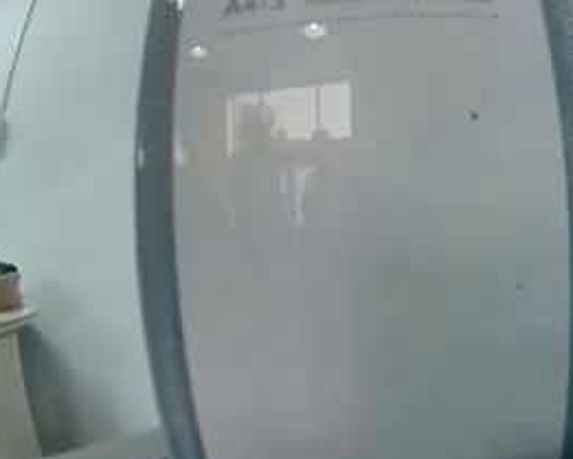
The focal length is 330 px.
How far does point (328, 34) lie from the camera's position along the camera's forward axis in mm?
53

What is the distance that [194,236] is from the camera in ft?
0.198

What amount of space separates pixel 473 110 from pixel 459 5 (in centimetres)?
2.0

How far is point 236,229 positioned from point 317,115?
2.3 cm

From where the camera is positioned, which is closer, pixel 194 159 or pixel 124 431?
pixel 194 159

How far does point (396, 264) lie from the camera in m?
0.050

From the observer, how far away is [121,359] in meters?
0.931

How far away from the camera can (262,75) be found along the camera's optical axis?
0.056 meters

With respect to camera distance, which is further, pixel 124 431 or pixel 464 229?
pixel 124 431

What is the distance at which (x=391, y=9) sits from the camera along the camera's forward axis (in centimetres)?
5.0

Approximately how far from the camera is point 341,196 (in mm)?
52

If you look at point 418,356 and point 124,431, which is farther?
point 124,431

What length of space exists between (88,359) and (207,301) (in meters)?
1.140

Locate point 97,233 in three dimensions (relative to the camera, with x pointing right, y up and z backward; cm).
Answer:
(-55.6, -1.0, -96.6)

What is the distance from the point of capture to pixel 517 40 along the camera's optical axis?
44 mm

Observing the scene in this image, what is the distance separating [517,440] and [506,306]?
1.08 inches

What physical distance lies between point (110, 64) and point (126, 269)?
640 millimetres

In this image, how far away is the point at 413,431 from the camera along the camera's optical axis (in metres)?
0.050

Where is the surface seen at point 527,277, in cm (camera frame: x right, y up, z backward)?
(3.9, -0.8, -4.4)

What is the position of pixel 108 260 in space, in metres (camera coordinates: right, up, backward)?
(-0.515, -0.084, -0.952)

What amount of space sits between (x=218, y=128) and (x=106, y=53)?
4.110 feet
